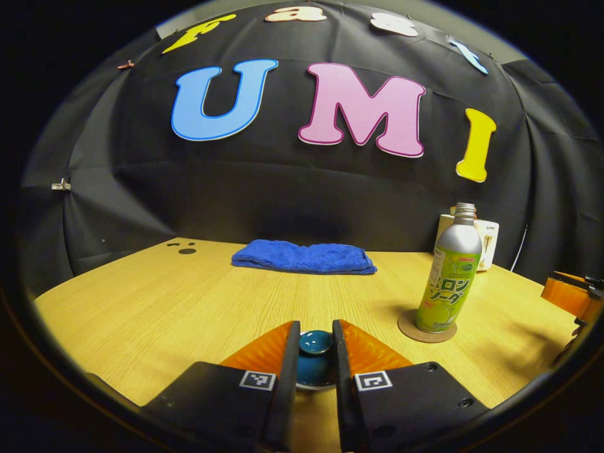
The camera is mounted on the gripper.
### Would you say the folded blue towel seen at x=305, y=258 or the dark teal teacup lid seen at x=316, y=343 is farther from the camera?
the folded blue towel

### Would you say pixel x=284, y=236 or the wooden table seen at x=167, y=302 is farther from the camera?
pixel x=284, y=236

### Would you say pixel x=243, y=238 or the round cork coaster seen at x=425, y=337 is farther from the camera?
pixel x=243, y=238

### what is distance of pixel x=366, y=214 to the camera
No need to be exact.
59 cm

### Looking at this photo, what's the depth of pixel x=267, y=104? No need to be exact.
48 cm

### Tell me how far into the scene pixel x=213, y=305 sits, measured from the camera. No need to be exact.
27 cm

